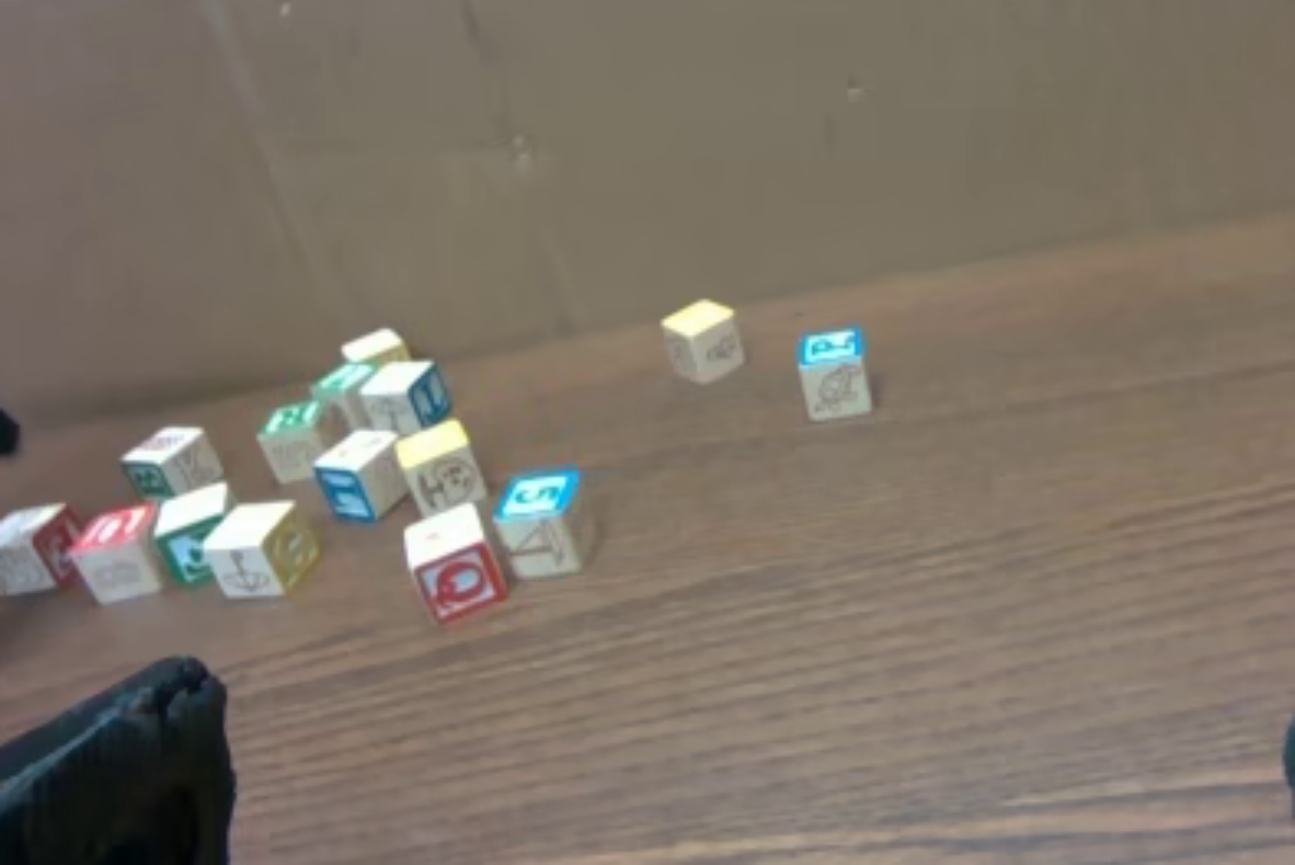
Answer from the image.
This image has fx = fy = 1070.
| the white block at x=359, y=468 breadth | 3.6 centimetres |
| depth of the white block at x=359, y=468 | 48.5 centimetres |
